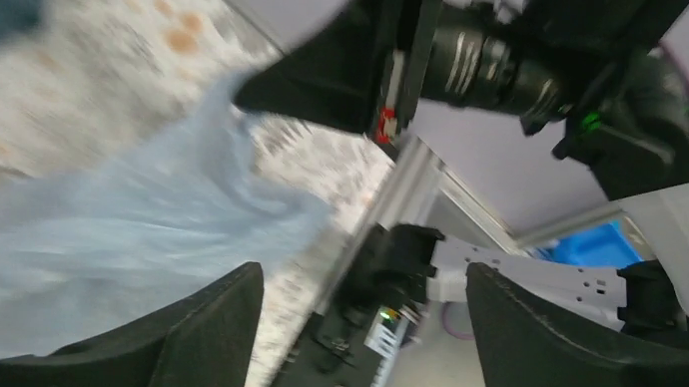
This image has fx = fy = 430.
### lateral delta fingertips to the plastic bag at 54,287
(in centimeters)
Left by 29.4 centimeters.

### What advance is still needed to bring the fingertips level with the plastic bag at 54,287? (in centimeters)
11.8 centimeters.

